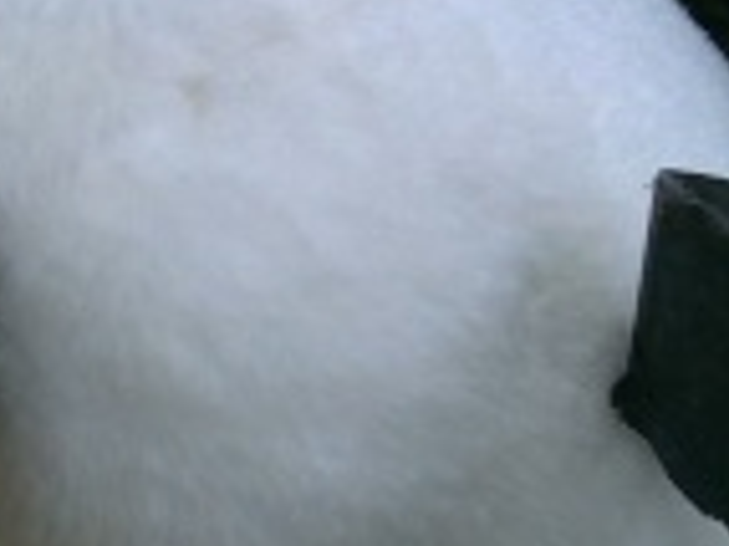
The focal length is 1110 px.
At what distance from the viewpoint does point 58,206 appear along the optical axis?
10.1 cm

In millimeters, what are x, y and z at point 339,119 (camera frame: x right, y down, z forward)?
(-3, -17, 120)

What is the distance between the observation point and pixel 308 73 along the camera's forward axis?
121mm

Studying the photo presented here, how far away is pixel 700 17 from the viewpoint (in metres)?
0.142

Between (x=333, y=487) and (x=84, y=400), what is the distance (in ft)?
0.083

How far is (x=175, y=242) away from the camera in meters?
0.115

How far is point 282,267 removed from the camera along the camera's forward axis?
115 mm

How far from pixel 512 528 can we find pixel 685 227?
0.031 metres

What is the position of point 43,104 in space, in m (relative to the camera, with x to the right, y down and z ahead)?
(-0.032, -0.017, 0.106)

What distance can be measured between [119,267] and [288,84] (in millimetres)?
28

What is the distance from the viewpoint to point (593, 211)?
0.352 feet

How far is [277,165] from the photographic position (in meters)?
0.118

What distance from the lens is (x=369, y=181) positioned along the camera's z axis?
0.391 ft

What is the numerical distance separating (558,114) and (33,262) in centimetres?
5.2

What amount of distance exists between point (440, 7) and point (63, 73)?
1.73 inches

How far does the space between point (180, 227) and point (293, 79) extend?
0.021 m

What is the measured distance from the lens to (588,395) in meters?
0.106

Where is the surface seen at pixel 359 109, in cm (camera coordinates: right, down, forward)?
(-0.1, -1.8, 12.1)
